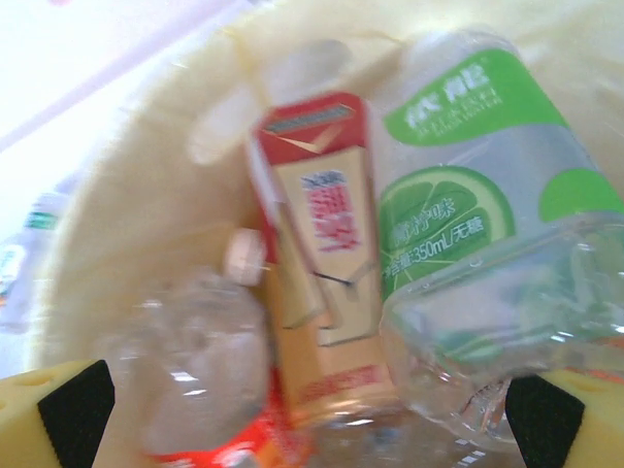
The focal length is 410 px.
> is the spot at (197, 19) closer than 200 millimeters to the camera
no
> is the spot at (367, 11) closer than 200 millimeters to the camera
yes
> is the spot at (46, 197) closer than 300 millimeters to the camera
no
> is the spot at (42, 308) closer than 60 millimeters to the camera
no
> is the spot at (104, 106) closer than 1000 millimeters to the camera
yes
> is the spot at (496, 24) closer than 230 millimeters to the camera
yes
